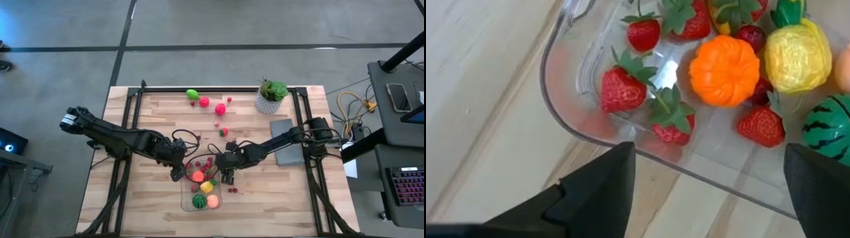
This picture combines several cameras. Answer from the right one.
Q1. What is the depth gap between the gripper fingertips and the striped green watermelon at (x=836, y=128), along the approach direction only?
A. 11.7 cm
B. 22.6 cm
A1. A

Q2. To line the hand up with the knobbly yellow pineapple at (x=796, y=57), how far left or right, and how far up or down?
A. left: 7.1 cm; up: 0.3 cm
B. right: 7.1 cm; up: 0.3 cm
A2. B

Q3. For alignment with the striped green watermelon at (x=836, y=128), would you move the gripper left or right?
A. left
B. right
A3. B

Q4. How far back from the lens is the knobbly yellow pineapple at (x=796, y=57)?
A. 23.6 cm
B. 11.2 cm
C. 49.6 cm
A4. A

